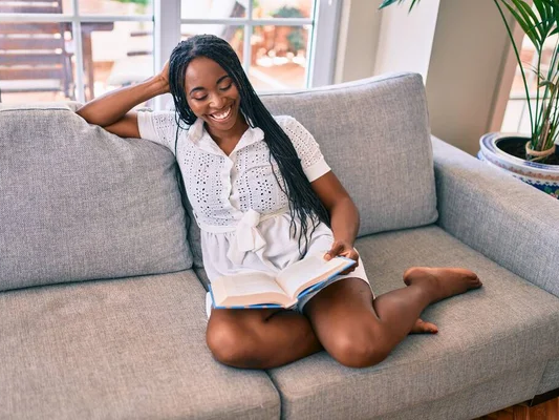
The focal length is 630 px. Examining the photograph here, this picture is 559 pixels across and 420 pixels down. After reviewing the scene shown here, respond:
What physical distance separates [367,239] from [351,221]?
343mm

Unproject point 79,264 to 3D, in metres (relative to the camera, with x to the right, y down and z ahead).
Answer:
(-0.53, 0.14, 1.65)

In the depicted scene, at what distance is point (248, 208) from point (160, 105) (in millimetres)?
1007

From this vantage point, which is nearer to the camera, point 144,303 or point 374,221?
point 144,303

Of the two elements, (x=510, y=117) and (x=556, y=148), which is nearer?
(x=556, y=148)

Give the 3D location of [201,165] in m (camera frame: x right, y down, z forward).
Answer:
(-0.21, -0.12, 1.67)

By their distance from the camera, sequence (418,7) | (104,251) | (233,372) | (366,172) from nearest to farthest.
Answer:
(233,372) < (104,251) < (366,172) < (418,7)

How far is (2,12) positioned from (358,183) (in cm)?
136

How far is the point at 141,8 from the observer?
238 cm

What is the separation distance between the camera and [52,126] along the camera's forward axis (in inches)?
64.6

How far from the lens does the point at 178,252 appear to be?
1778 millimetres

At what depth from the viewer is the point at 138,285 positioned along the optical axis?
170cm

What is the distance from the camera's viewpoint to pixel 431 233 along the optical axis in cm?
210

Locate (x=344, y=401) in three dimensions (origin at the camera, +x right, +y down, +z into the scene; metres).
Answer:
(0.15, 0.43, 1.42)

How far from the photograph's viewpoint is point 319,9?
2680mm

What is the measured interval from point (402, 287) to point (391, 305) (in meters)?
0.23

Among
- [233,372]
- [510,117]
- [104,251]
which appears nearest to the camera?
[233,372]

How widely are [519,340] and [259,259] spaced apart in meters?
0.71

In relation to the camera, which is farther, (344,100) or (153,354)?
(344,100)

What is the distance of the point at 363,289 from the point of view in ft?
5.26

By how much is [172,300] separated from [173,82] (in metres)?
0.57

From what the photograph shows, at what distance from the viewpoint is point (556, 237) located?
5.80 feet

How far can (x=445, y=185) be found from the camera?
83.8 inches
